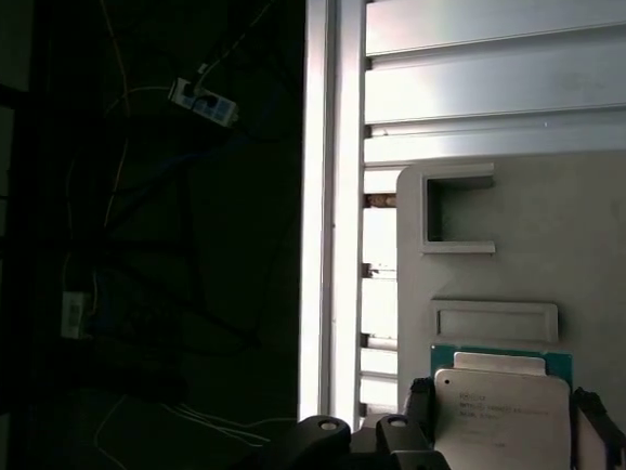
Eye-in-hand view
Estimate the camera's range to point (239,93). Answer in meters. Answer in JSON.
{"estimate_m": 1.123}

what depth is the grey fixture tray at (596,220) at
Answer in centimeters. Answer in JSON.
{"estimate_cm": 16.1}

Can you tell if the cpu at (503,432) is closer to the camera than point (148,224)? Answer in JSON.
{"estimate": true}

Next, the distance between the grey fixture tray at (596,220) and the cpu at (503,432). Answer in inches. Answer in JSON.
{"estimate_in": 3.5}

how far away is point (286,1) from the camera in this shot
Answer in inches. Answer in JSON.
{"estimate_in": 42.2}

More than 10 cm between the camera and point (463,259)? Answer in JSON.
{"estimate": true}

